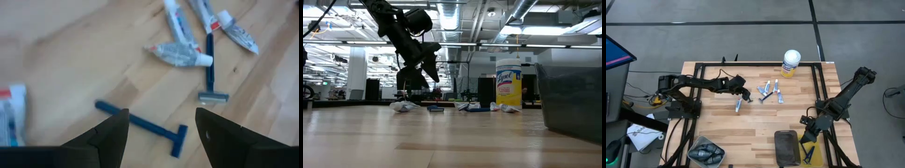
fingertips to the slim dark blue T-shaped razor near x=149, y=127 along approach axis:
2.2 inches
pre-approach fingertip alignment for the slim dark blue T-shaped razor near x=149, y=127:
Left: 0.5 inches, down: 2.1 inches
